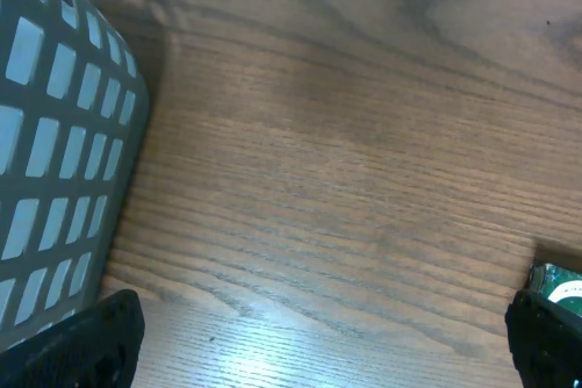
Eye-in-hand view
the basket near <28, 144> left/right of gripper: Left
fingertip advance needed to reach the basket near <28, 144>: 7.4 cm
